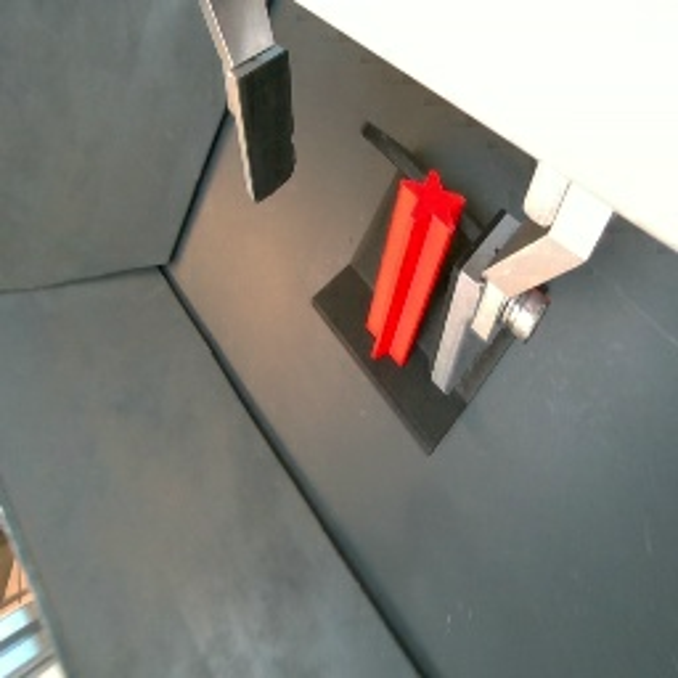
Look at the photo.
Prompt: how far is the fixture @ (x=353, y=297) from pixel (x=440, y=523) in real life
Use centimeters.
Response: 14.4 cm

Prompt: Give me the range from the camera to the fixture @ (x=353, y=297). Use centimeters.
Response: 31.3 cm

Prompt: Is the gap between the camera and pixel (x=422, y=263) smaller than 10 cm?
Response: nope

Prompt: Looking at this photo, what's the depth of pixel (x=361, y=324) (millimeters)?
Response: 305 mm

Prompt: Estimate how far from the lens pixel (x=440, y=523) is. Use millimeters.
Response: 311 mm

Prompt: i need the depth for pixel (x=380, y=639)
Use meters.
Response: 0.327 m

